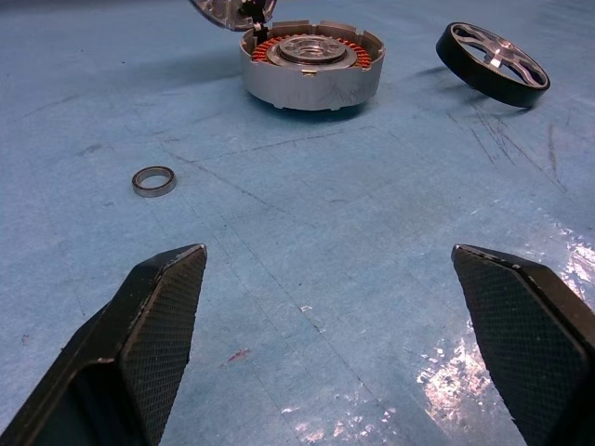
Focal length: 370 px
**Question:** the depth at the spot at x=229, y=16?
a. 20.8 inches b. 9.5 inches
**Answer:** b

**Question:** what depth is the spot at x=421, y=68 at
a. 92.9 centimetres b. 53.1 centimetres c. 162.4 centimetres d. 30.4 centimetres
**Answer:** d

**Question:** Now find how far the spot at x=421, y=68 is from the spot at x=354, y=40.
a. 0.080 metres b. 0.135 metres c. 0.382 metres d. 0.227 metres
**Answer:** a

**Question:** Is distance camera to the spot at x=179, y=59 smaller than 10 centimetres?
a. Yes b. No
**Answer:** b

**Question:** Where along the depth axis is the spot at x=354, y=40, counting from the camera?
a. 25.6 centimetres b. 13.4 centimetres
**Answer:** a

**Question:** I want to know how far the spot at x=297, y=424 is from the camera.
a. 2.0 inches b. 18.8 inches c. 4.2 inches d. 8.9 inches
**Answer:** c

